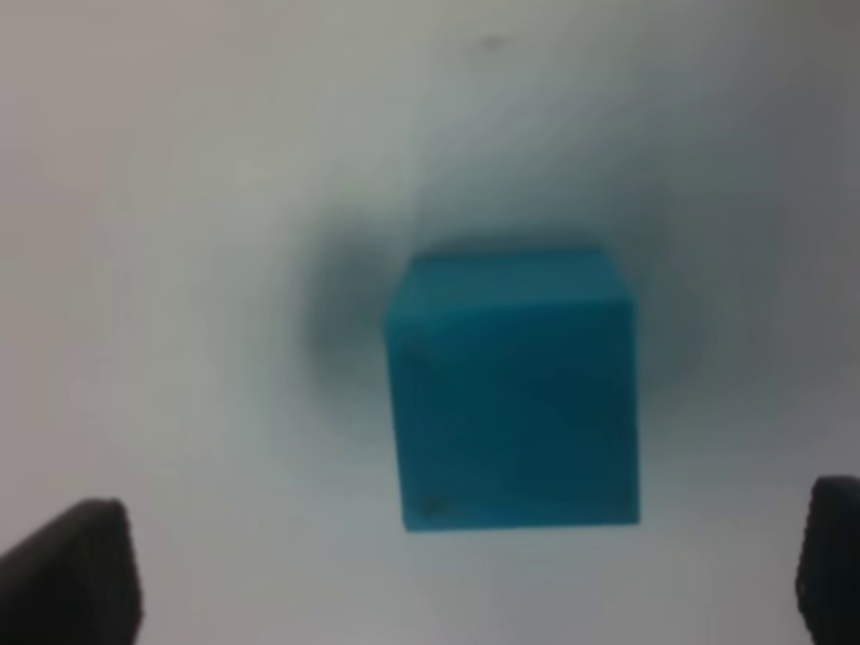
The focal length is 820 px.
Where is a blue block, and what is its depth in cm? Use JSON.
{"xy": [512, 346], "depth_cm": 12.6}
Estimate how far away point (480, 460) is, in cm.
13.0
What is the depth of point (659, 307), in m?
0.154
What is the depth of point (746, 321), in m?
0.153
